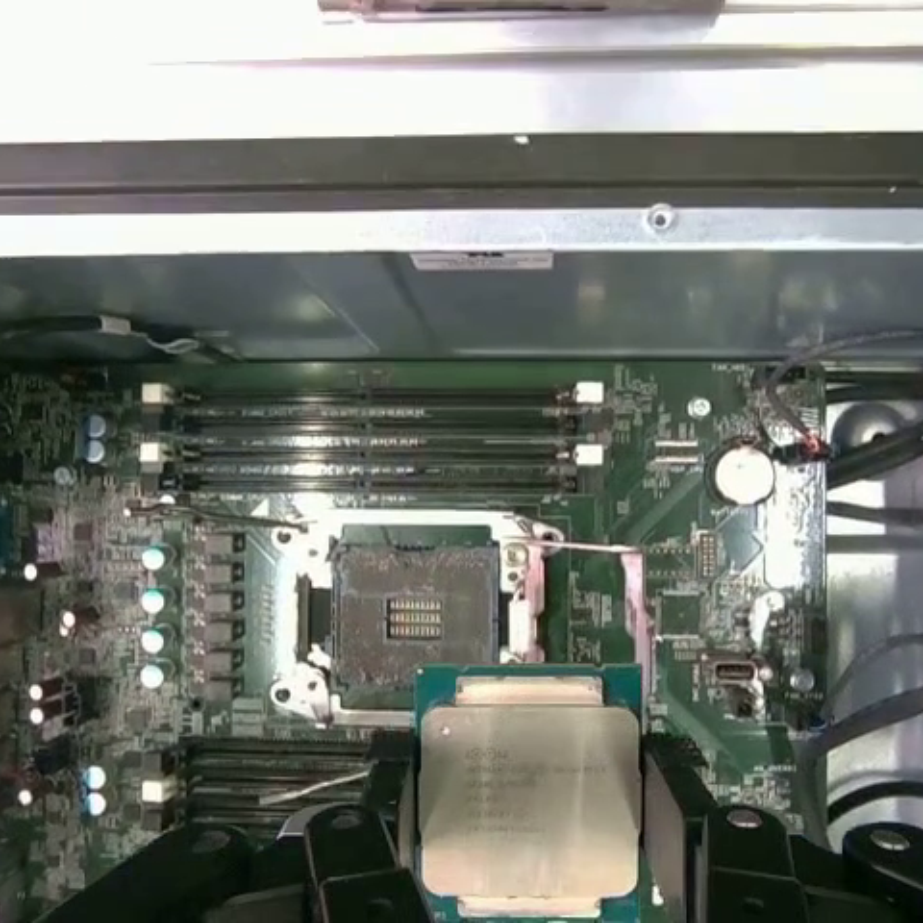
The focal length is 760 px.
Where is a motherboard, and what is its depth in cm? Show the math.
Pixel: (249, 543)
Edge pixels: (11, 636), (824, 622)
Apparent size = √((824 - 11)² + (636 - 622)²) = 813 px
True size ≈ 28.4 cm
Depth = focal length · true size / apparent size = 760 · 28.4 / 813 = 26.5 cm
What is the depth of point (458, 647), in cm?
26.6
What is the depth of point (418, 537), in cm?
26.9
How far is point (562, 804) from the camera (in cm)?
14.3
